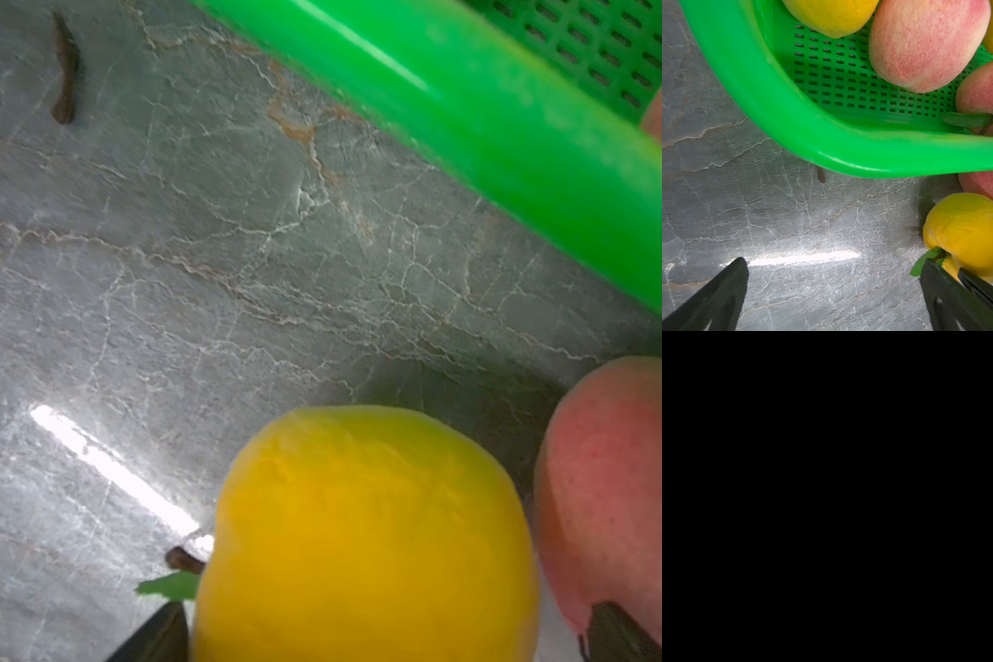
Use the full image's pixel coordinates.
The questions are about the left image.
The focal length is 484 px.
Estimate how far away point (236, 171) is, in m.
0.151
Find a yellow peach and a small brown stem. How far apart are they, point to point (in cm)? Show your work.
Yellow peach: pixel (363, 593), depth: about 8.7 cm
Small brown stem: pixel (69, 71), depth: about 14.5 cm
Gap across the image: about 15.0 cm
Depth gap = 14.5 - 8.7 = 5.8 cm
Distance = sqrt(gap across the image^2 + depth gap^2) = sqrt(15.0^2 + 5.8^2) = 16.1 cm
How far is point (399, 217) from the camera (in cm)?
15.3
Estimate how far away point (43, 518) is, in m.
0.147
